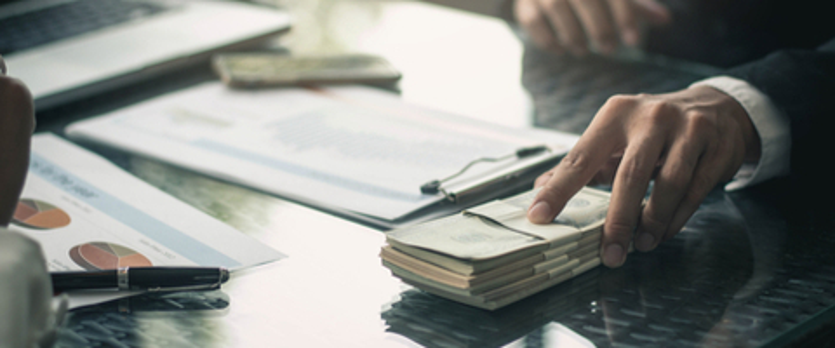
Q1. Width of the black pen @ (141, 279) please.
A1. 10 mm

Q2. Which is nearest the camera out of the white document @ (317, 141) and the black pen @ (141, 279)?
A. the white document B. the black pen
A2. B

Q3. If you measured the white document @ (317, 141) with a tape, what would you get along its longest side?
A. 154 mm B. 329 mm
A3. B

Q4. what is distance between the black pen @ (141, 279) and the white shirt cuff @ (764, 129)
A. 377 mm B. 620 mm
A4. A

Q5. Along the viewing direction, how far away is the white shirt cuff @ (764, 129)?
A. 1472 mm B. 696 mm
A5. B

